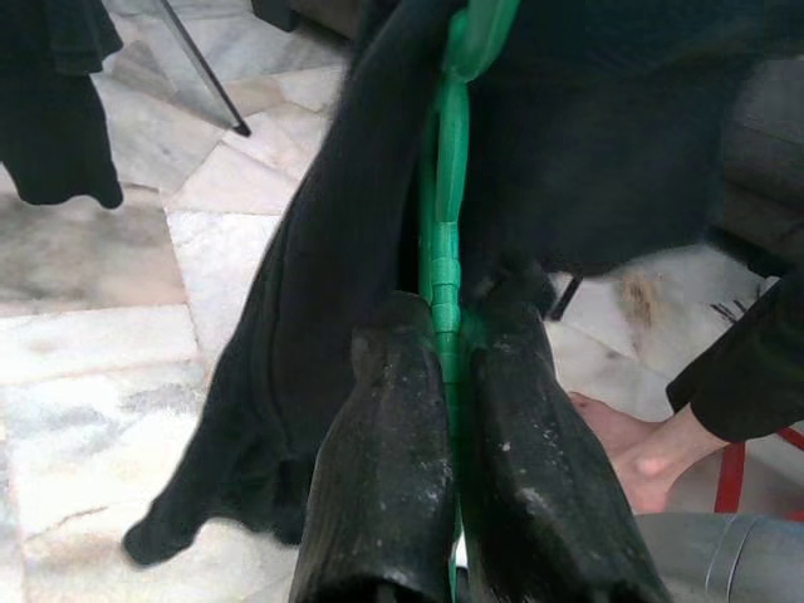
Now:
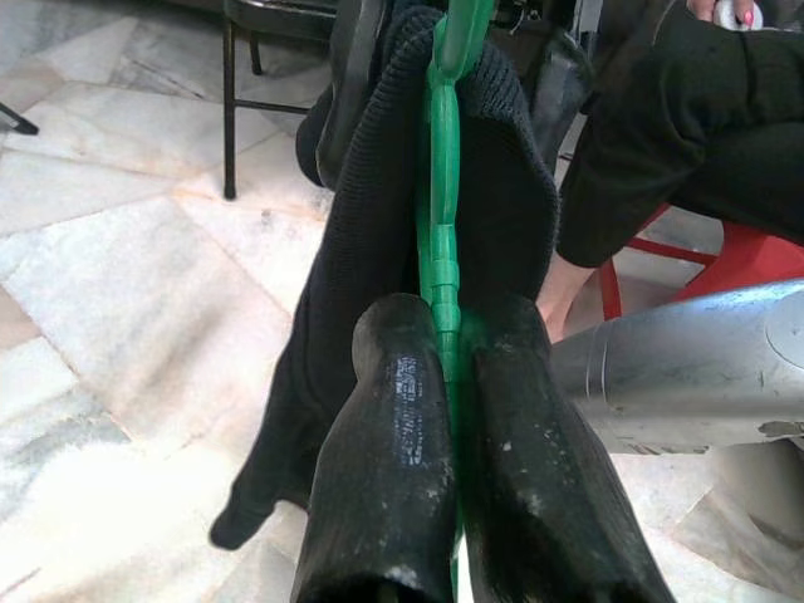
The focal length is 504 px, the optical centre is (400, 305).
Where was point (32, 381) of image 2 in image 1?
[164, 340]
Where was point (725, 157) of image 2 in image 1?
out of view
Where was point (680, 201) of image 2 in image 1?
out of view
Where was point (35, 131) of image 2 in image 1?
[248, 134]
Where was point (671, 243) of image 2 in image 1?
out of view
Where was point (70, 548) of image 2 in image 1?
[135, 501]
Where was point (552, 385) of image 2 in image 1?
on the gripper
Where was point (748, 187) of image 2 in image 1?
out of view
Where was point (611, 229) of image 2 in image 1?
[763, 410]
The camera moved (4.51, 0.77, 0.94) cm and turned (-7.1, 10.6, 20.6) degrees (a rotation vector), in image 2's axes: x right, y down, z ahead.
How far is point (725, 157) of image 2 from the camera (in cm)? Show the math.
Match in image 1: out of view, so can't triangulate
Estimated depth ≈ 58.4 cm
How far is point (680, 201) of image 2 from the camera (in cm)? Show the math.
Match in image 1: out of view, so can't triangulate
Estimated depth ≈ 65.7 cm
